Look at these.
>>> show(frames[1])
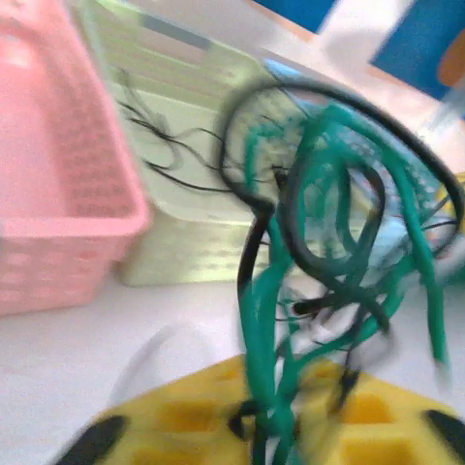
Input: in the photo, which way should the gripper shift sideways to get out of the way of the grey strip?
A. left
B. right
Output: B
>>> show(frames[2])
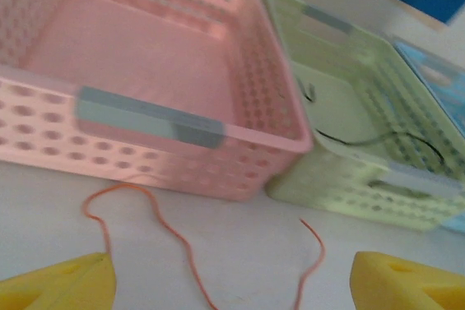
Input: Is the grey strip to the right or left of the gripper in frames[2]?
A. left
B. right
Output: B
